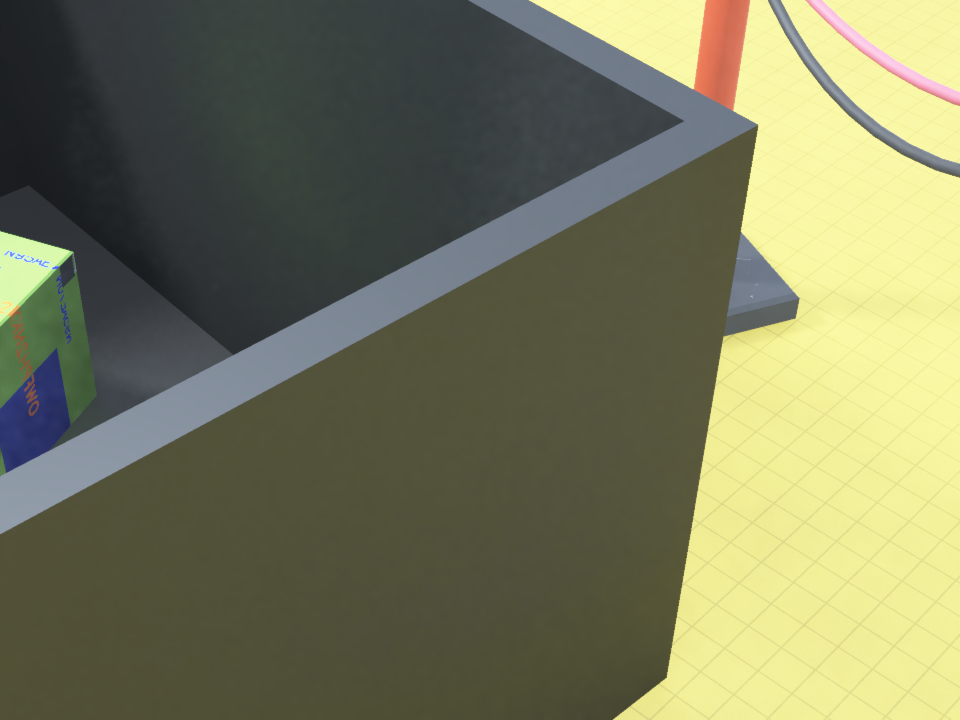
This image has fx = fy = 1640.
the point at x=454, y=88 to the point at x=74, y=156 straight line (centimeters):
28.0
the point at x=701, y=335 z distance from camera (centimeters):
44.8
the point at x=454, y=88 z distance from camera (centimeters):
47.9
lens-to-point at x=43, y=203 distance (centimeters):
74.7
camera-nearest of the point at x=1, y=464 and the point at x=74, y=156:
point at x=1, y=464
the point at x=381, y=165 camera range (centimeters):
52.6
distance from camera to the point at x=477, y=562 (centimeters):
42.6
